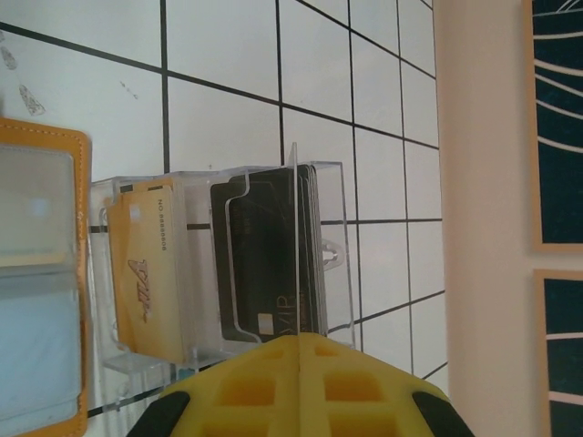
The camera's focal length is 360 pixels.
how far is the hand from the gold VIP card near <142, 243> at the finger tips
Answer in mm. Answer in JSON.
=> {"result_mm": 122}
